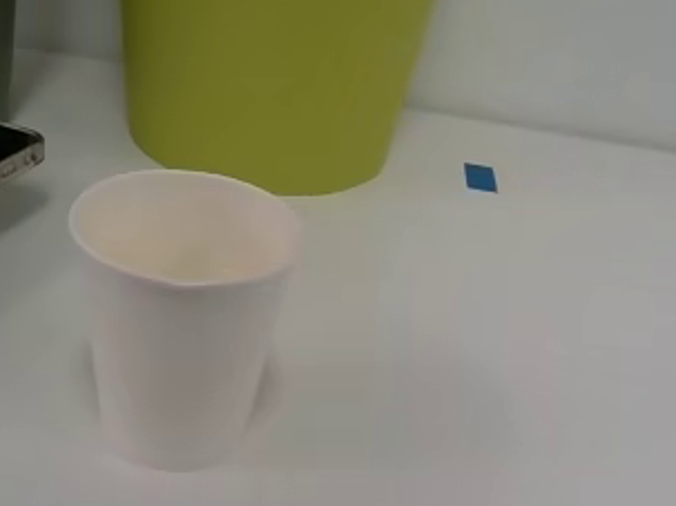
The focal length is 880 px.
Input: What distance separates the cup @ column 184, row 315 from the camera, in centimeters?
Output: 25.1 cm.
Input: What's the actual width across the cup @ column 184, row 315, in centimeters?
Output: 5.7 cm.
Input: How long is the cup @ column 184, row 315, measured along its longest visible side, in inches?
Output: 3.9 in.
